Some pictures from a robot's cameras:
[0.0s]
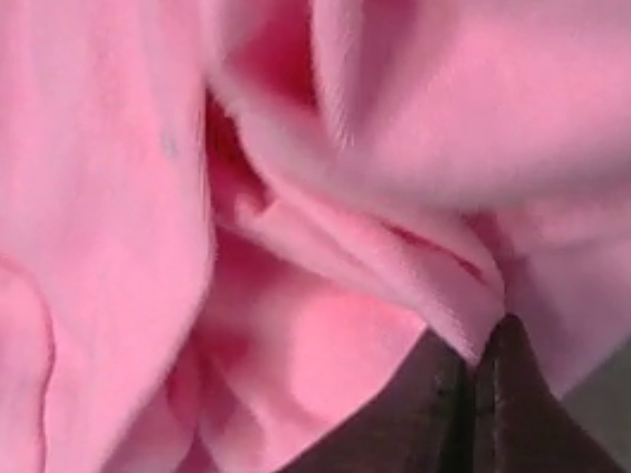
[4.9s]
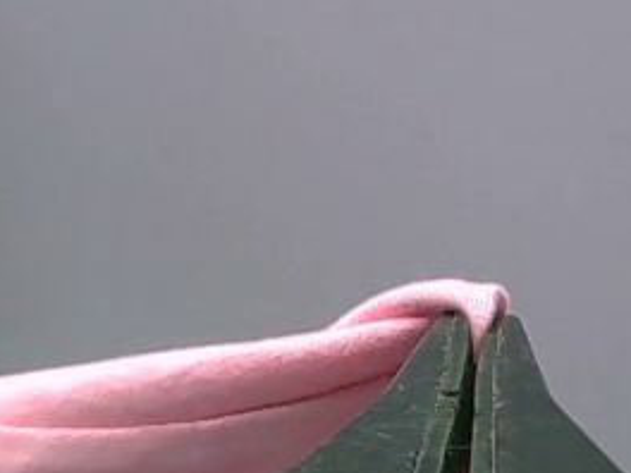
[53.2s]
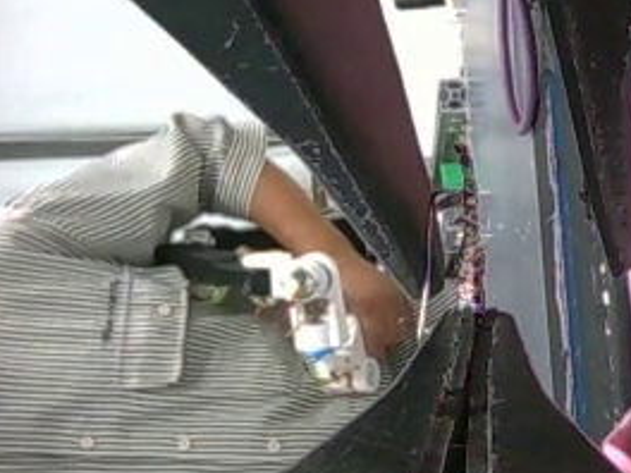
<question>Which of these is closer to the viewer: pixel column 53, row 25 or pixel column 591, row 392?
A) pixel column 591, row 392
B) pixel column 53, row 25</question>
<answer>A</answer>
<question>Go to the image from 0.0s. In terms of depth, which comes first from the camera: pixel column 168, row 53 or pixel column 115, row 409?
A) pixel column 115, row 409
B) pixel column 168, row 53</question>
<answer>B</answer>
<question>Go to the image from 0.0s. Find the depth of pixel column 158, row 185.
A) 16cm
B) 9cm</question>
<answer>A</answer>
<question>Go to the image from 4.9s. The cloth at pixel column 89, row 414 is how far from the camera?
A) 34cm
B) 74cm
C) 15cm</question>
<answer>C</answer>
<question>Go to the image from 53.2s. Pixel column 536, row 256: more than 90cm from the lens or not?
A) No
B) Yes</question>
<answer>A</answer>
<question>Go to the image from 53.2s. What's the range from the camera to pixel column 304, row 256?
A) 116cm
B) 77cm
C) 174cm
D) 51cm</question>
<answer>A</answer>
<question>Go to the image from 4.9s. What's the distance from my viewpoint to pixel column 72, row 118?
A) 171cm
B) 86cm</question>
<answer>B</answer>
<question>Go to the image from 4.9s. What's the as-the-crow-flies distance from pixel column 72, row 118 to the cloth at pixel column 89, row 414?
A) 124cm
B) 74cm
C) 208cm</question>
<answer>B</answer>
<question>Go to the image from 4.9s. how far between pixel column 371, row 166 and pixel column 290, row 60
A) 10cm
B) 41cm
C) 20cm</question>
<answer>A</answer>
